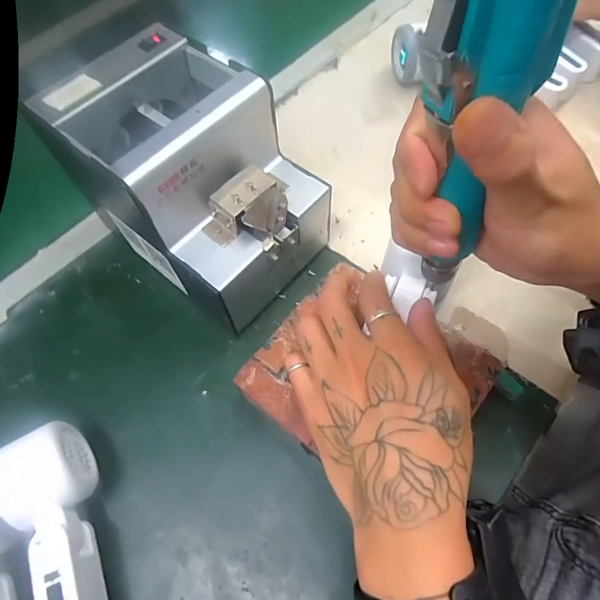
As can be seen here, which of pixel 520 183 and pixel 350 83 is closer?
pixel 520 183

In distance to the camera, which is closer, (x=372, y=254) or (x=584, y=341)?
(x=584, y=341)

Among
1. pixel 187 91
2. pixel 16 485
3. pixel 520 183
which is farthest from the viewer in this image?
pixel 187 91

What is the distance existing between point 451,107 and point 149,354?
0.29 meters

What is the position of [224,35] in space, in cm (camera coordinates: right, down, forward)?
(-24.9, -87.2, 135.4)

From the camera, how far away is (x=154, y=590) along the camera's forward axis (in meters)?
0.27

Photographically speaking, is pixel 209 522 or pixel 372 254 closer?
pixel 209 522

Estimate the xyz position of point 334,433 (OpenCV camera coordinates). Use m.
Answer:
(0.020, 0.076, 0.236)

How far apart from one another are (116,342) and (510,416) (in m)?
0.32

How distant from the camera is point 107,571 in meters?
0.28

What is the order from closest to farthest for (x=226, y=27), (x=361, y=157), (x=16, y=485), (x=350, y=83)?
(x=16, y=485) < (x=361, y=157) < (x=350, y=83) < (x=226, y=27)

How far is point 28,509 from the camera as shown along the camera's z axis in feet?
0.84

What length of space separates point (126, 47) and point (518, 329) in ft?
1.21

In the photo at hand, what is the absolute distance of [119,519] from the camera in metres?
0.29

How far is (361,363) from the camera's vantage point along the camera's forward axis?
23.7 centimetres

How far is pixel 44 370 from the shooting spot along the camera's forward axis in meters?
0.34

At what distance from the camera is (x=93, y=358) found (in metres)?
0.35

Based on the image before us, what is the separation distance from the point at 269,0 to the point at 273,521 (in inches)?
55.96

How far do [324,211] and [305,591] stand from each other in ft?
0.89

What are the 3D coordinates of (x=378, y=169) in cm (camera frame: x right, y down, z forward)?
(8.2, -13.6, 42.7)

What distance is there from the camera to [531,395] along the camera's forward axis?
0.31 metres

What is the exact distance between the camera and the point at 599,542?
339mm

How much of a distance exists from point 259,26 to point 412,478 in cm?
148.7
